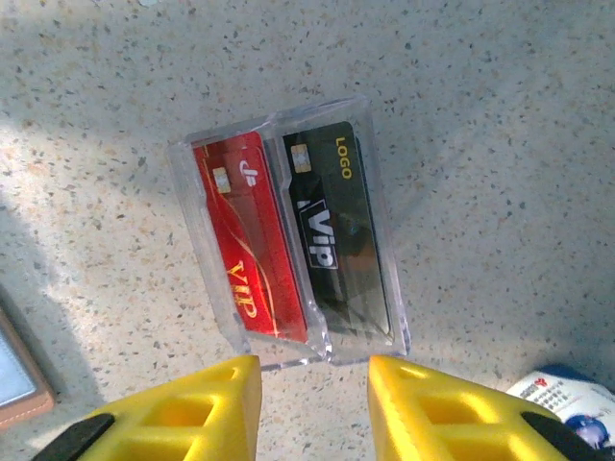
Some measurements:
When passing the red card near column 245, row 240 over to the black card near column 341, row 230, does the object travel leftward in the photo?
no

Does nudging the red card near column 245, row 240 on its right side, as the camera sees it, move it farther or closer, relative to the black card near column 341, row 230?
farther

